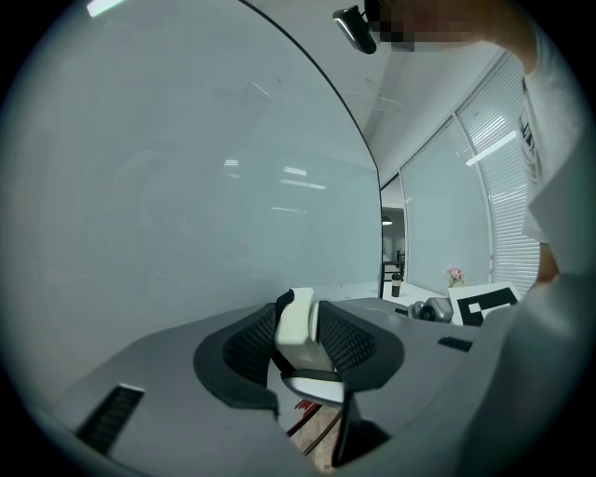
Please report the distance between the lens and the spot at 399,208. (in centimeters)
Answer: ~245.0 centimeters
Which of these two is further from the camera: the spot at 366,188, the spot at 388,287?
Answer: The spot at 388,287
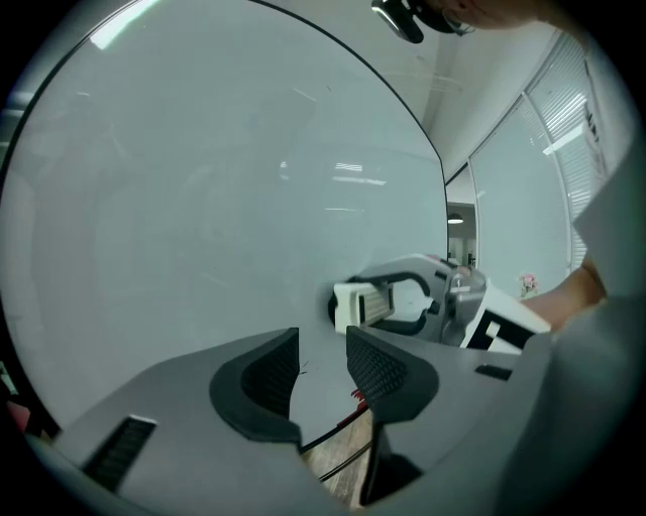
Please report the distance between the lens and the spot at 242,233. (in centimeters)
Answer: ~12.0 centimeters
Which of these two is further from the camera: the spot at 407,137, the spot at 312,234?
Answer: The spot at 407,137
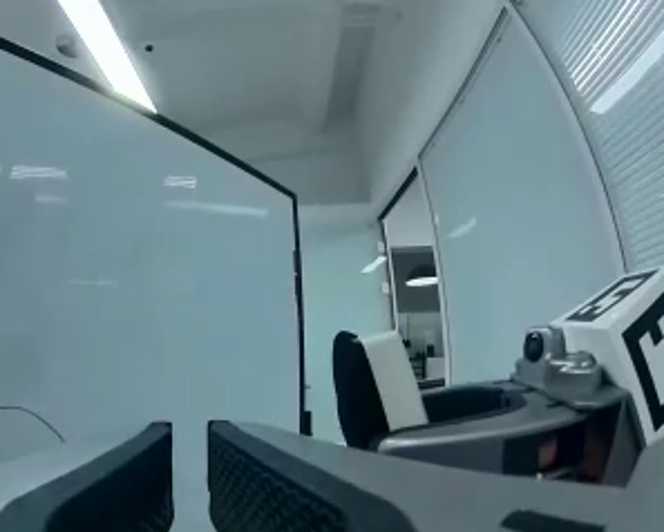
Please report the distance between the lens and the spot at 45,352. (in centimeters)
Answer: ~29.4 centimeters
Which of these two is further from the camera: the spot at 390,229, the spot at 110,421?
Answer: The spot at 390,229
